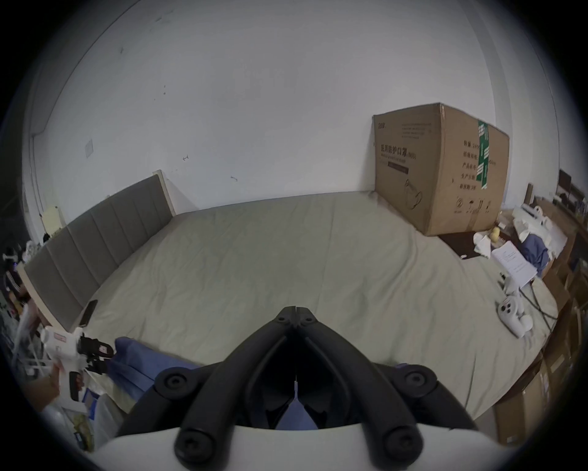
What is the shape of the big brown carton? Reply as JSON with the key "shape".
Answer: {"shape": "box-shaped"}
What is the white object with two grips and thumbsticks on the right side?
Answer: A game controller
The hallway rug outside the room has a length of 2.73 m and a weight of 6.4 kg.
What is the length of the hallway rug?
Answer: The hallway rug is 2.73 m long.
How far from the camera would you say the point at 406,238 is?
Answer: 55.5 centimetres
dist the point at 246,250 to the big cardboard box at pixel 441,171?
Answer: 74.5 centimetres
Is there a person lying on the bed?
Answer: No, nobody is.
